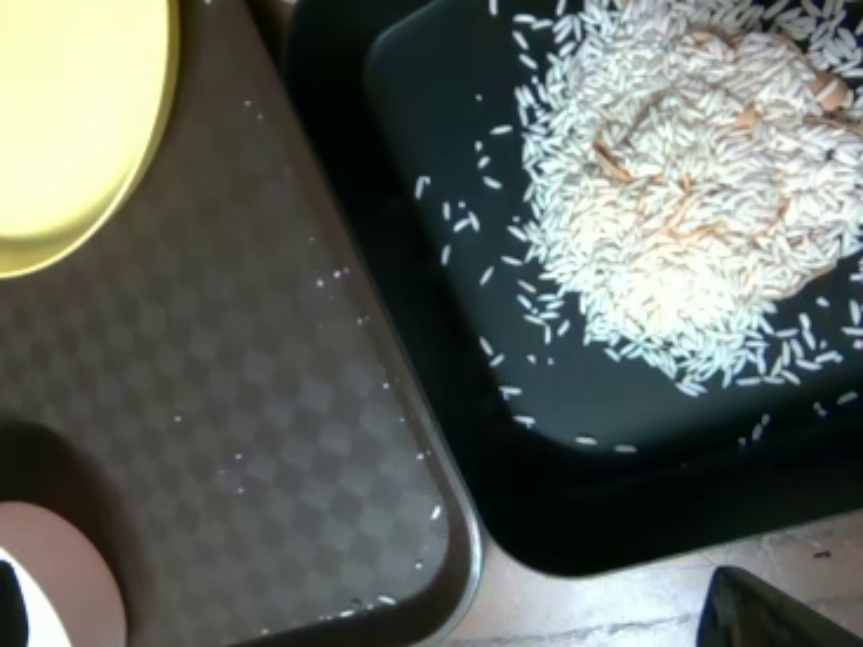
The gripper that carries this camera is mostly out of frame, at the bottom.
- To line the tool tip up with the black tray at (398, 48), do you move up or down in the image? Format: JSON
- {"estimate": "up"}
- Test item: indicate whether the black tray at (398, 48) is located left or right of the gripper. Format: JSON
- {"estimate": "right"}
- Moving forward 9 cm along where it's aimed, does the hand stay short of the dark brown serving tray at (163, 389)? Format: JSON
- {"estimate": true}
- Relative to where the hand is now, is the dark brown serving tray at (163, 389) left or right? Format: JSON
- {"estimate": "left"}
